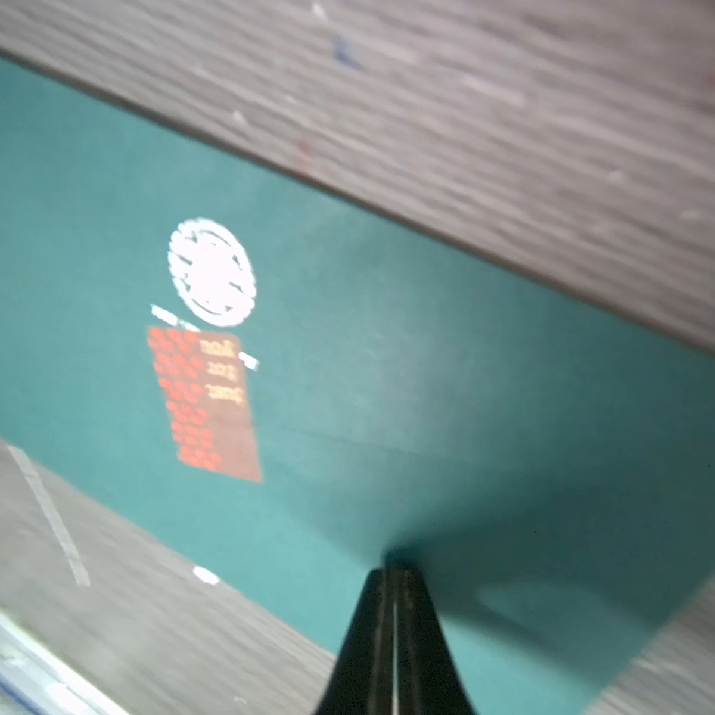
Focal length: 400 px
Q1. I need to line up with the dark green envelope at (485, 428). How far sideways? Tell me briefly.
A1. Around 0.014 meters right.

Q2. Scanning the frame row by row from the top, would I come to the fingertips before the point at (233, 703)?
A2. Yes.

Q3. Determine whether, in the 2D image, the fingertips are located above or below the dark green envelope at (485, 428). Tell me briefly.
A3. The fingertips appear below the dark green envelope at (485, 428) in the 2D image.

